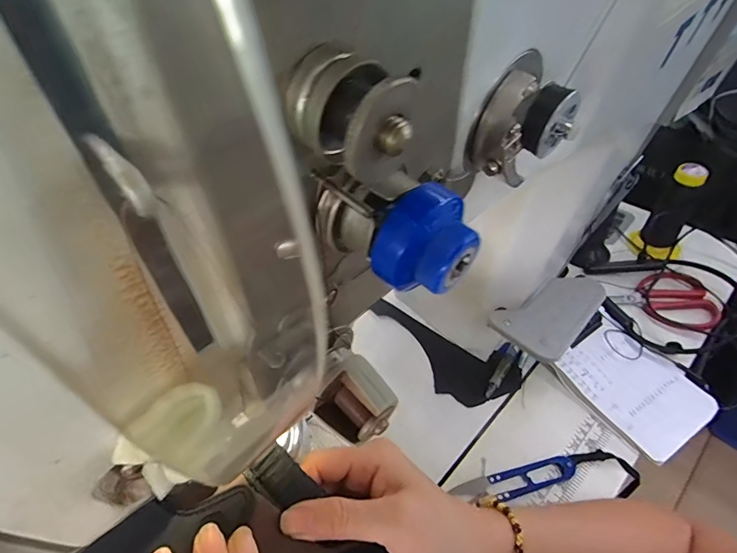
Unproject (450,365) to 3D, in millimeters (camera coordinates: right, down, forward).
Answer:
(91, 98, 473)

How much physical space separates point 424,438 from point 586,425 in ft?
0.538

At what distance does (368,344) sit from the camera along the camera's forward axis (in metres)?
0.483

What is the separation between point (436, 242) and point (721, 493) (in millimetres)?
1822

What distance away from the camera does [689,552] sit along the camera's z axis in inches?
12.07

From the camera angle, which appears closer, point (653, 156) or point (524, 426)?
point (524, 426)

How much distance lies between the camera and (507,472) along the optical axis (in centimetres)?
40.1

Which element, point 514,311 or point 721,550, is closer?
point 721,550

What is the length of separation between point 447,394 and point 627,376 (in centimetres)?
19.1

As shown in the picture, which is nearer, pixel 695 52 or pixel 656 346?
pixel 695 52

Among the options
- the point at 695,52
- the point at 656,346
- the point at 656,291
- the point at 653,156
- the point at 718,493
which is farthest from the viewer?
the point at 718,493

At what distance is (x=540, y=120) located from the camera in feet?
0.416

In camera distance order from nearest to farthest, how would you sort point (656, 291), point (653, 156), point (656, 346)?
point (656, 346)
point (656, 291)
point (653, 156)

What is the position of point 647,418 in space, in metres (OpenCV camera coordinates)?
(0.277, 0.140, 0.425)

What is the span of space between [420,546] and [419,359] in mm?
259

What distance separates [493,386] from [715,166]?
0.572 m

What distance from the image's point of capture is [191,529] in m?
0.207

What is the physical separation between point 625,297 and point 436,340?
254 mm

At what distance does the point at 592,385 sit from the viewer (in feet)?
1.471

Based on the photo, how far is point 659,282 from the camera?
55.2 centimetres

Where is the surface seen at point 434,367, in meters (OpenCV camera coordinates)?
(0.073, 0.100, 0.472)

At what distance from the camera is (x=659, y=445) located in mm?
399

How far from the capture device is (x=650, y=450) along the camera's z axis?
39.8 centimetres
